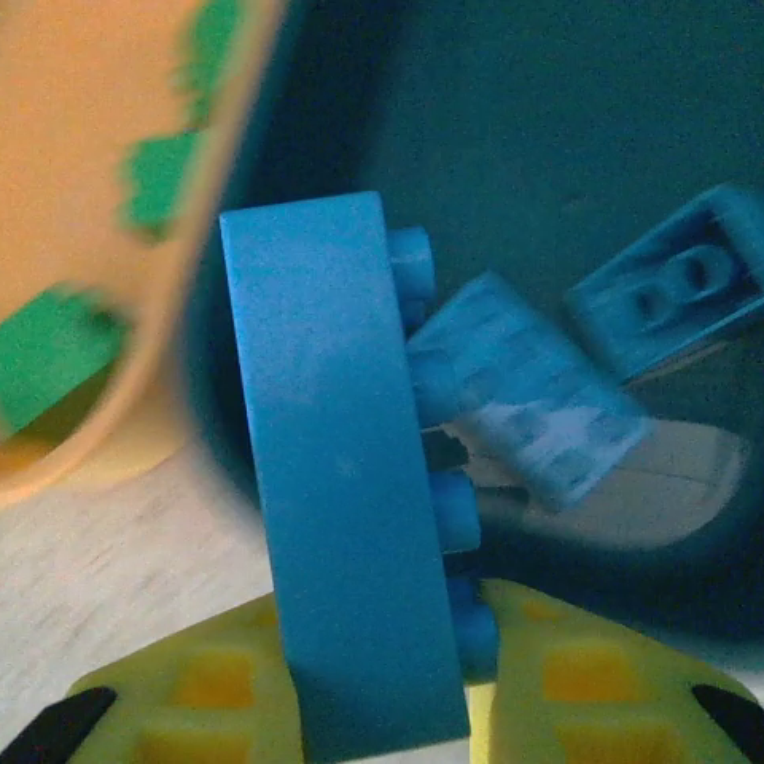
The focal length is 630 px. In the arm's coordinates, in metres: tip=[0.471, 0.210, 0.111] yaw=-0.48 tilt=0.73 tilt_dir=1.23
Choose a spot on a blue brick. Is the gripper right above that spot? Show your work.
Blue brick: at (339, 478)
Spot straight below the gripper: (398, 619)
Offset right in the picture ≈ -0.003 m
Offset up in the picture ≈ 0.018 m
Picture right, in the arm's axes = (cos(yaw), sin(yaw)) = (cos(-0.48), sin(-0.48)) = (0.887, -0.462)
Picture up, in the arm's axes = (-sin(yaw), cos(yaw)) = (0.462, 0.887)
Move = offset right × picture right + offset up × picture up = -0.003 × (0.887, -0.462) + 0.018 × (0.462, 0.887) = (0.006, 0.017) m
Goal = tip + move = (0.471, 0.210) + (0.006, 0.017) = (0.477, 0.227) m
Distance to move = √(0.006² + 0.017²) = 0.018 m
Lined up (within 0.02 m)? 0.018 < 0.02, so yes
